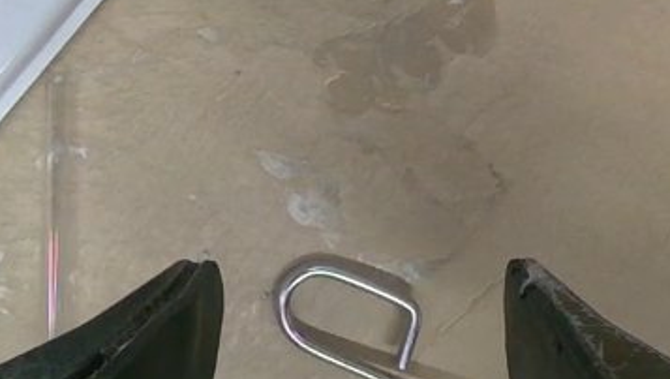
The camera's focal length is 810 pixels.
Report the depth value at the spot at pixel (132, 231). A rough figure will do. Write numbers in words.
Two hundred thirty-seven millimetres
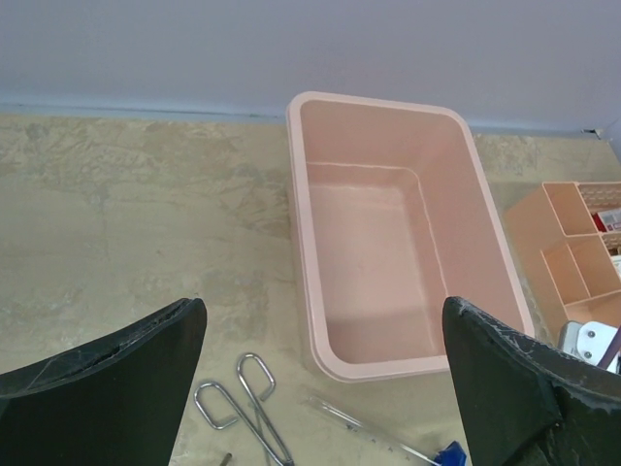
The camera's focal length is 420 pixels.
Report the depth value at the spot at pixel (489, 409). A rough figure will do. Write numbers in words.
Ninety-eight millimetres
